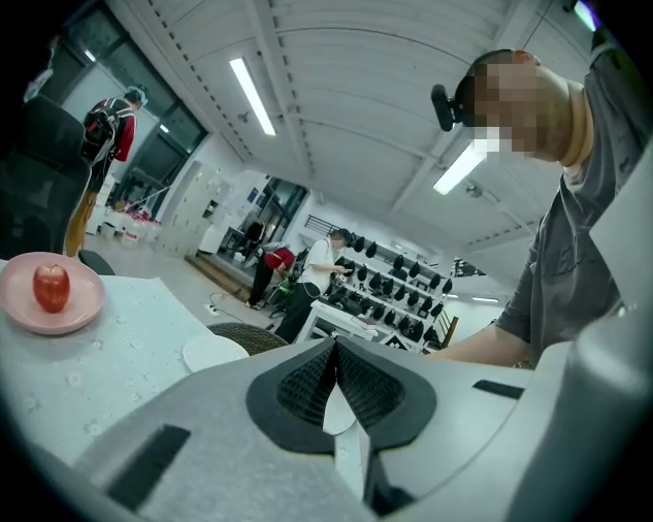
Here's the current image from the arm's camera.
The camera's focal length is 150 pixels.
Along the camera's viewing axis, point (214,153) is 2.58 meters out.
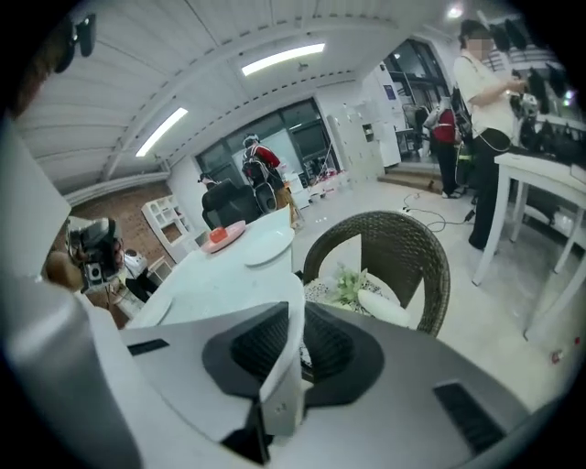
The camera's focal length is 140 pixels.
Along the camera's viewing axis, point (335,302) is 0.52 meters out.
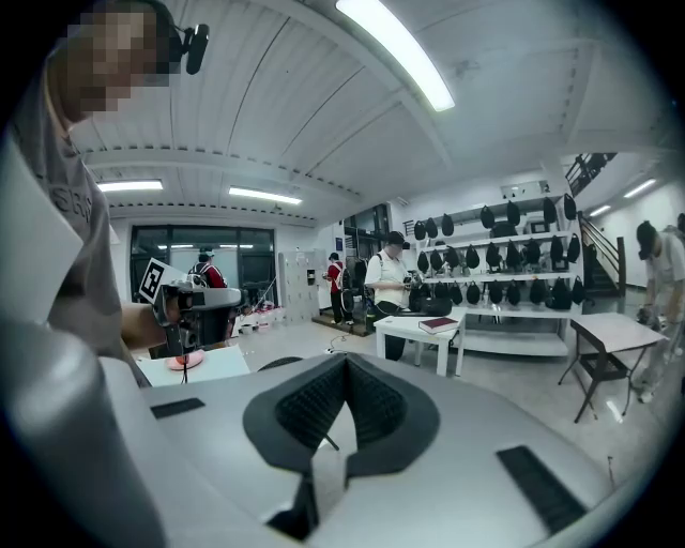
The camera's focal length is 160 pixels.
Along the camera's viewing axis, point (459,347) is 1.41 meters out.
